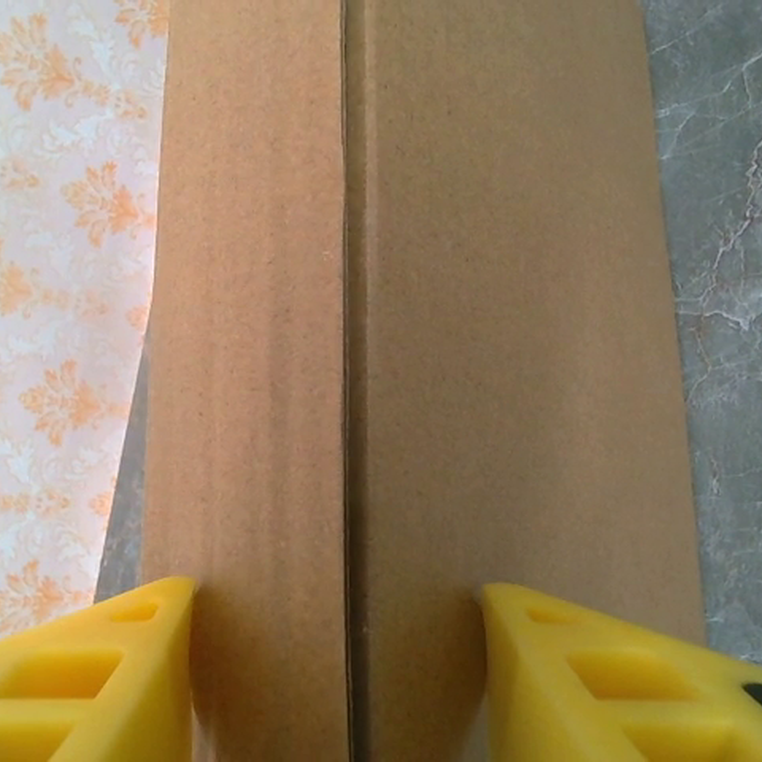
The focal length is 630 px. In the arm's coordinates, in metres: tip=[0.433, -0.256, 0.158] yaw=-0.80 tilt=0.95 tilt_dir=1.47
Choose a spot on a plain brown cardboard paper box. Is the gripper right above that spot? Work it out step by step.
Plain brown cardboard paper box: pixel (416, 404)
Going straight down, the gripper lands at: (341, 613)
Offset right in the image ≈ 0.019 m
Offset up in the image ≈ 0.029 m
Image right, in the arm's axes = (cos(yaw), sin(yaw)) = (cos(-0.80), sin(-0.80)) = (0.697, -0.717)
Image up, in the arm's axes = (-sin(yaw), cos(yaw)) = (0.717, 0.697)
Move = offset right × image right + offset up × image up = 0.019 × (0.697, -0.717) + 0.029 × (0.717, 0.697) = (0.034, 0.007) m
Goal = tip + move = (0.433, -0.256) + (0.034, 0.007) = (0.467, -0.249) m
Length of the move = √(0.034² + 0.007²) = 0.035 m
Lined up (within 0.02 m)? 0.035 ≥ 0.02, so no
